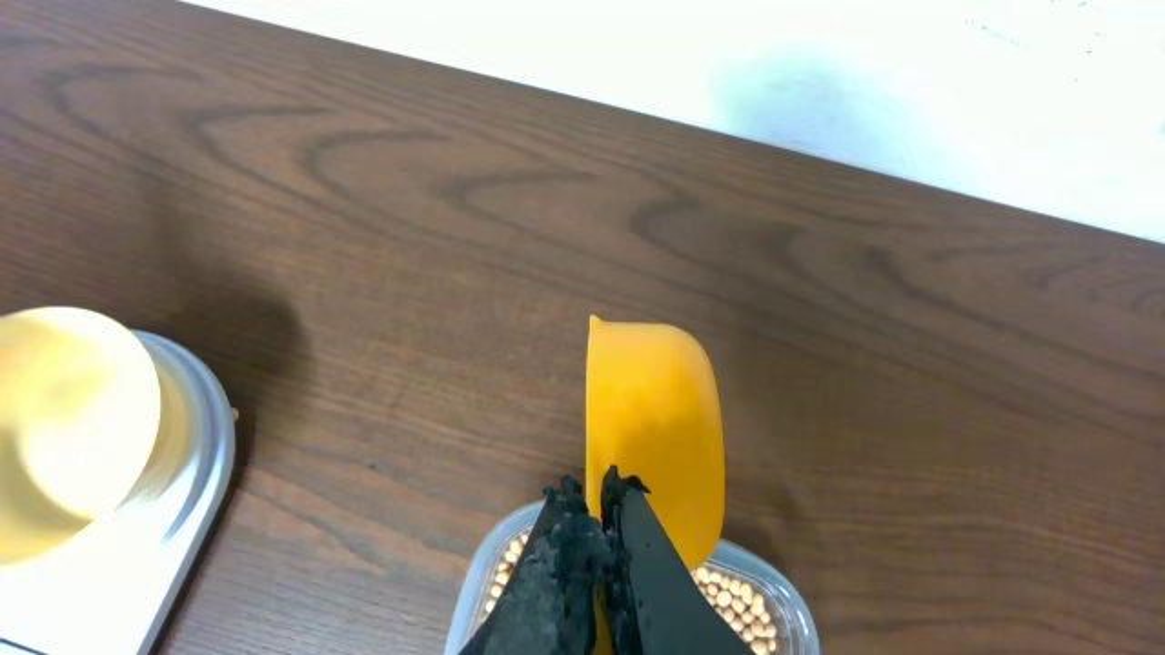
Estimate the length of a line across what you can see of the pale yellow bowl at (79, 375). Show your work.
Actual span ~ 10.9 cm
Edge pixels: (80, 310), (80, 528)
Span in pixels = 528 - 310 = 218 px
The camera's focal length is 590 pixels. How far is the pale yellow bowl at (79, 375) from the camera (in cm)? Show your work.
Depth = focal length * actual span / span in pixels = 590 * 10.9 / 218 = 29.5 cm
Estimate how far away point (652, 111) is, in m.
0.45
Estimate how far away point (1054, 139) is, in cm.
38.7
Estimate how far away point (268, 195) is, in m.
0.41
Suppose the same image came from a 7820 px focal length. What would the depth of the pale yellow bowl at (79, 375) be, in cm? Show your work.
Depth = focal length * actual span / span in pixels = 7820 * 10.9 / 218 = 391.0 cm
